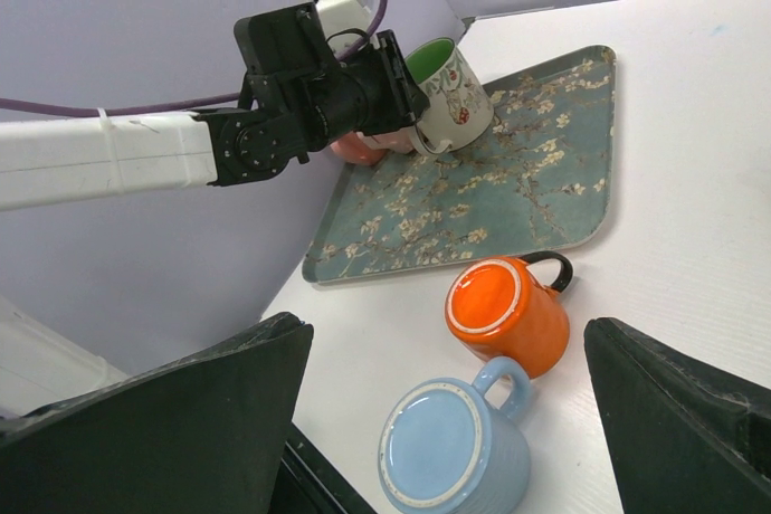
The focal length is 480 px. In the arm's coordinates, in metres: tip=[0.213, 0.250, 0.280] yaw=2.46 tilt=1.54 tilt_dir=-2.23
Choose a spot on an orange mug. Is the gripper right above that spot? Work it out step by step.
Orange mug: at (504, 313)
Where the gripper would land: (658, 496)
Error right in the picture ~ -0.068 m
Error up in the picture ~ 0.127 m
Picture right, in the arm's axes = (cos(yaw), sin(yaw)) = (cos(2.46), sin(2.46)) = (-0.777, 0.630)
Picture up, in the arm's axes = (-sin(yaw), cos(yaw)) = (-0.630, -0.777)
Move = error right * picture right + error up * picture up = -0.068 * (-0.777, 0.630) + 0.127 * (-0.630, -0.777) = (-0.027, -0.142) m
Target = tip + move = (0.213, 0.250) + (-0.027, -0.142) = (0.186, 0.108) m
Length of the move = sqrt((-0.027)**2 + (-0.142)**2) = 0.145 m
Lined up (within 0.02 m)? 0.145 >= 0.02, so no
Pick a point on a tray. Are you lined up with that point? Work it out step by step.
Tray: at (504, 198)
Where the gripper would land: (658, 496)
Error right in the picture ~ -0.091 m
Error up in the picture ~ 0.330 m
Picture right, in the arm's axes = (cos(yaw), sin(yaw)) = (cos(2.46), sin(2.46)) = (-0.777, 0.630)
Picture up, in the arm's axes = (-sin(yaw), cos(yaw)) = (-0.630, -0.777)
Move = error right * picture right + error up * picture up = -0.091 * (-0.777, 0.630) + 0.330 * (-0.630, -0.777) = (-0.137, -0.314) m
Target = tip + move = (0.213, 0.250) + (-0.137, -0.314) = (0.076, -0.064) m
Length of the move = sqrt((-0.137)**2 + (-0.314)**2) = 0.343 m
Lined up (within 0.02 m)? 0.343 >= 0.02, so no
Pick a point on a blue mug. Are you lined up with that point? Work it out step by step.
Blue mug: at (451, 447)
Where the gripper would land: (658, 496)
Error right in the picture ~ -0.118 m
Error up in the picture ~ 0.032 m
Picture right, in the arm's axes = (cos(yaw), sin(yaw)) = (cos(2.46), sin(2.46)) = (-0.777, 0.630)
Picture up, in the arm's axes = (-sin(yaw), cos(yaw)) = (-0.630, -0.777)
Move = error right * picture right + error up * picture up = -0.118 * (-0.777, 0.630) + 0.032 * (-0.630, -0.777) = (0.072, -0.099) m
Target = tip + move = (0.213, 0.250) + (0.072, -0.099) = (0.285, 0.151) m
Length of the move = sqrt(0.072**2 + (-0.099)**2) = 0.122 m
Lined up (within 0.02 m)? 0.122 >= 0.02, so no
